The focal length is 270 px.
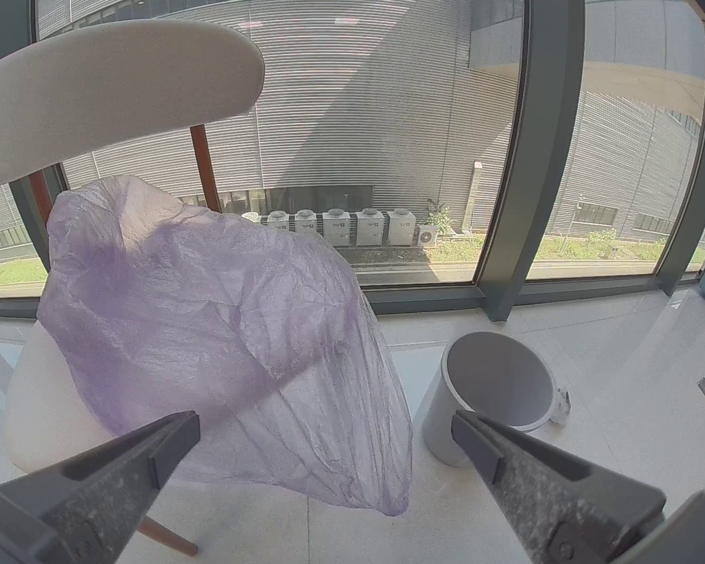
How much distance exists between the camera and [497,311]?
0.870 m

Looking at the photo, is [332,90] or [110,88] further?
[332,90]

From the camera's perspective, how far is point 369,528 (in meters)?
0.410

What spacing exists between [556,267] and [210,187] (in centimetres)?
127.7

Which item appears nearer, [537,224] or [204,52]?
[204,52]

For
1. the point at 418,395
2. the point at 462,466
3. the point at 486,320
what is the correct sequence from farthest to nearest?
the point at 486,320 > the point at 418,395 > the point at 462,466

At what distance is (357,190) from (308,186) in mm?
139

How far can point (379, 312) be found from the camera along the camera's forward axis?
898mm

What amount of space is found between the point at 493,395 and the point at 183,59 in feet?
2.880

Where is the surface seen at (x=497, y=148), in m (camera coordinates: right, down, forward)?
(0.441, -0.395, 0.731)

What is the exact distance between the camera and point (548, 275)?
3.441 feet

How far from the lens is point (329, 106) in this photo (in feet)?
2.030

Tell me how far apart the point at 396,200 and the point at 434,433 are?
0.616 metres

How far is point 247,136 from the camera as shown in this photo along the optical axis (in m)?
0.630

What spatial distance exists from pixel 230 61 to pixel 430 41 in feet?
1.741

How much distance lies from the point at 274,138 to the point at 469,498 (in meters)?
0.955

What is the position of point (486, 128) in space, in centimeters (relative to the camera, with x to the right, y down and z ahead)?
(39.6, -43.6, 69.7)

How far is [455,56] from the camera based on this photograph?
1.888 ft

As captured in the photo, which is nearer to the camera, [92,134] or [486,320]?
[92,134]

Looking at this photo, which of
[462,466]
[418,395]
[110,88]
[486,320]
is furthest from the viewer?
[486,320]

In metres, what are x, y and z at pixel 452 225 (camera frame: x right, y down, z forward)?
(0.326, -0.181, 0.860)

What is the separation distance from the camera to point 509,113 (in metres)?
0.674

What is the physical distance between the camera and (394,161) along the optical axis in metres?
0.726
